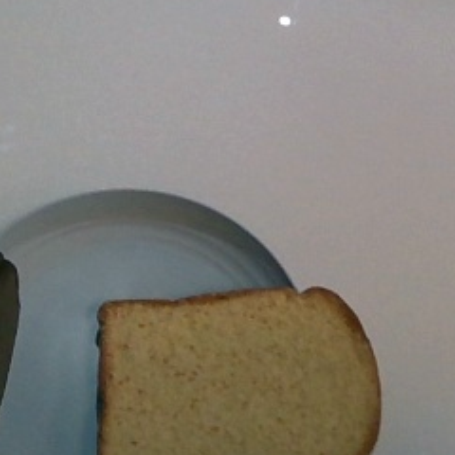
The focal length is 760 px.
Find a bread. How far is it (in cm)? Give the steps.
Pixel: (241, 399)
Opposite edges: (100, 419), (379, 396)
Size in the image = √((379 - 100)² + (419 - 396)²) = 280 px
Real size ≈ 14.1 cm
Distance = focal length × real size / size in the image = 760 × 14.1 / 280 = 38.3 cm
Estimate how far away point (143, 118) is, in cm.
56.4
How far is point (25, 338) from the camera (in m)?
0.41
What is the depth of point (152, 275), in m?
0.45
